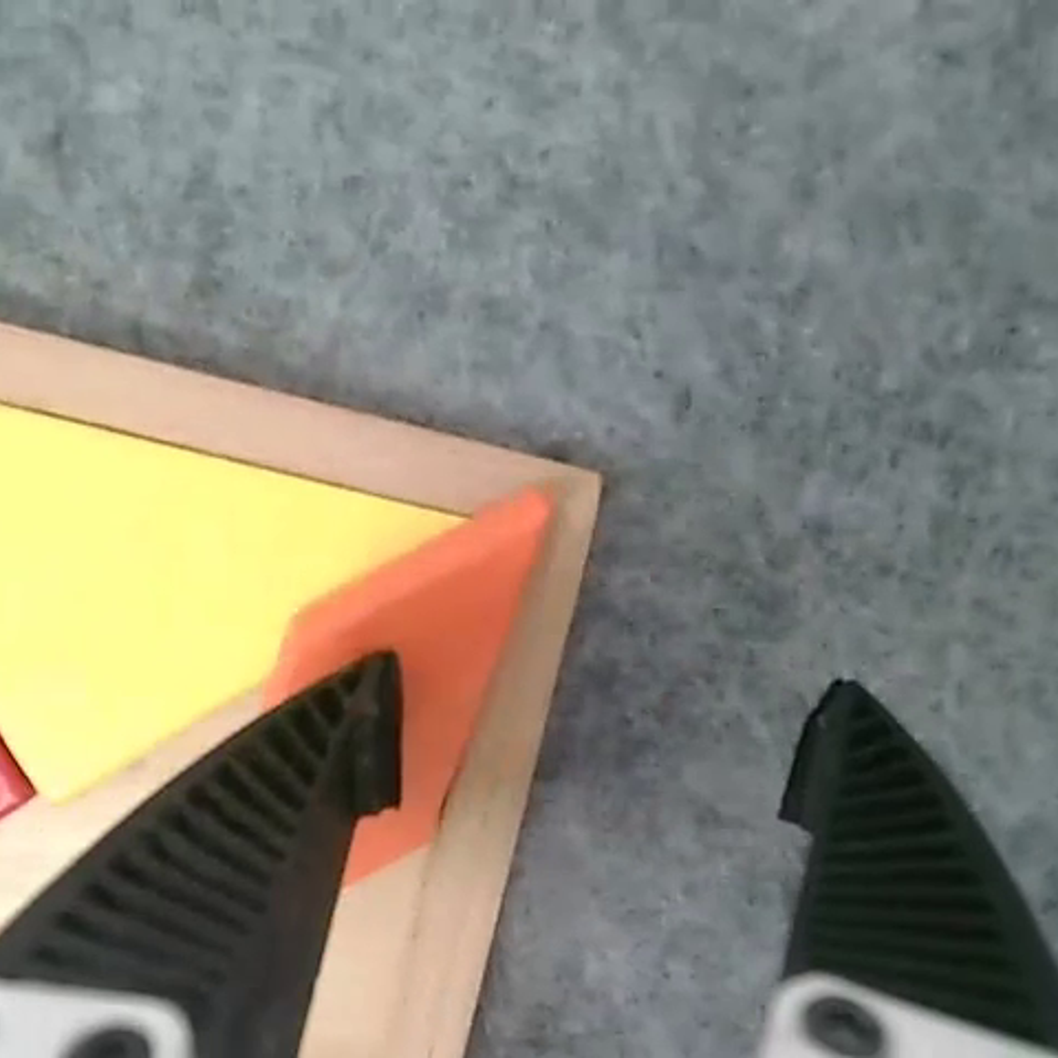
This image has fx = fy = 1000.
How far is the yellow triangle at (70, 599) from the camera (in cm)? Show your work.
Real size ≈ 4.6 cm
Endpoints: (26, 775), (112, 433)
Apparent size = √((112 − 26)² + (775 − 433)²) = 353 px
Distance from the camera = focal length × real size / apparent size = 1000 × 4.6 / 353 = 13.0 cm
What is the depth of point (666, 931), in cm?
14.1
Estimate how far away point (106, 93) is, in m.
0.14
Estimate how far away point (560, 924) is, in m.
0.14
